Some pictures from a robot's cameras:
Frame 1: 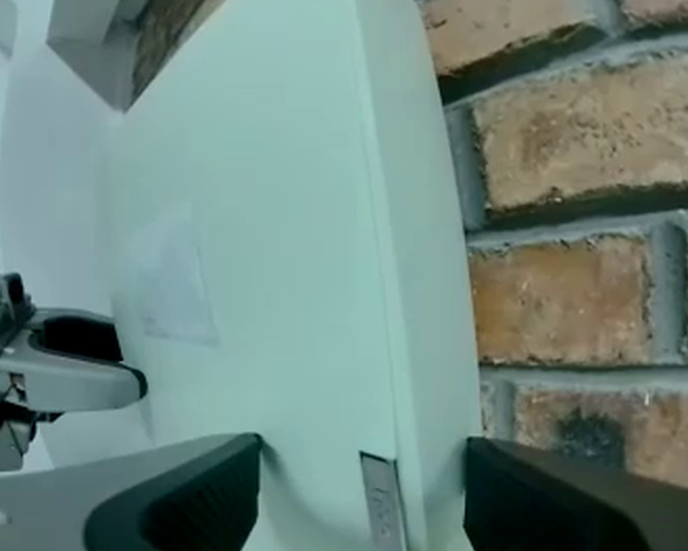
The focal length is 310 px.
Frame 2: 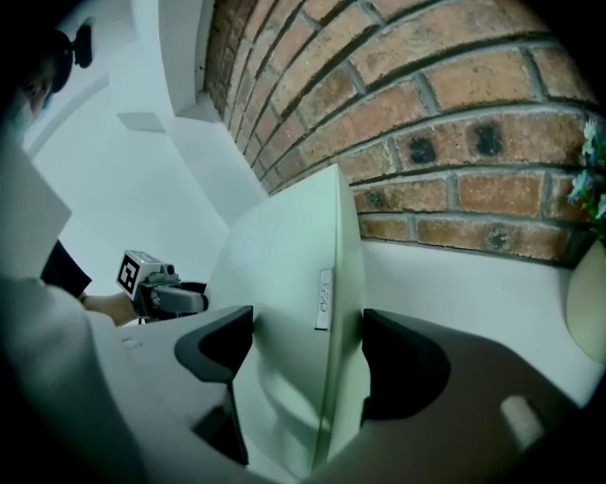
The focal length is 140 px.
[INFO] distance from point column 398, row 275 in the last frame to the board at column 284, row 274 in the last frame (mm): 203
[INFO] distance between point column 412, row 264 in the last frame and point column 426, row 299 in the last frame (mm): 60
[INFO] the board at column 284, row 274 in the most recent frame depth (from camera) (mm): 97
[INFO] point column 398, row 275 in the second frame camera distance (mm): 205
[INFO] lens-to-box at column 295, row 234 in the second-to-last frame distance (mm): 77
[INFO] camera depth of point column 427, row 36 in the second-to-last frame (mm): 119
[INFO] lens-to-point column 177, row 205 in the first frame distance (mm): 107
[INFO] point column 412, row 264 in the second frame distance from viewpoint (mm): 196
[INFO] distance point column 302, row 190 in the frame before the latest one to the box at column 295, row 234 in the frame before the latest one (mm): 11
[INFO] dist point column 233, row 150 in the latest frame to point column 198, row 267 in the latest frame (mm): 481
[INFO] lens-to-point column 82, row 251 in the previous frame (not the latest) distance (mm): 377
